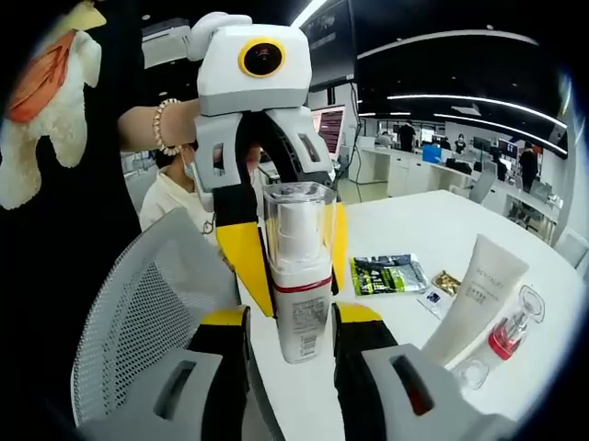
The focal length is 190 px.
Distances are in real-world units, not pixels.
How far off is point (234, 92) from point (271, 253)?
0.324 feet

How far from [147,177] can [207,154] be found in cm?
74.0

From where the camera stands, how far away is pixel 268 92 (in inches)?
4.16

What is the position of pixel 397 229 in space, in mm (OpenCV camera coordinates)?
(307, 22, 507)

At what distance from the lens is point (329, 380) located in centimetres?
17.2

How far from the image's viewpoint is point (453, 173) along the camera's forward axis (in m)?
1.904

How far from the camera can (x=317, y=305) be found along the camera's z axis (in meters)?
0.090

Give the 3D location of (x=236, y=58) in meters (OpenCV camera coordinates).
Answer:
(-0.031, -0.092, 0.078)

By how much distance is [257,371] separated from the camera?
0.633 ft

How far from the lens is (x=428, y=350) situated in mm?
144

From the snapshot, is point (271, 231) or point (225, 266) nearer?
point (271, 231)

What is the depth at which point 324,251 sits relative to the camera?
0.082 metres

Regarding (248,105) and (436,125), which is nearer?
(248,105)

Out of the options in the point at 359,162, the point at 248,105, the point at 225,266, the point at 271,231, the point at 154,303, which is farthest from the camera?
the point at 359,162

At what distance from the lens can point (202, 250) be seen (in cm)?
31.1

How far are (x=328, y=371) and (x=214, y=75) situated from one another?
304 millimetres

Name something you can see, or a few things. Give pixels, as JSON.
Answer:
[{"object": "white tube", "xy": [474, 299]}, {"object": "red-necked bottle", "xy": [508, 333]}]

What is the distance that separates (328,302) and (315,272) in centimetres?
2.4
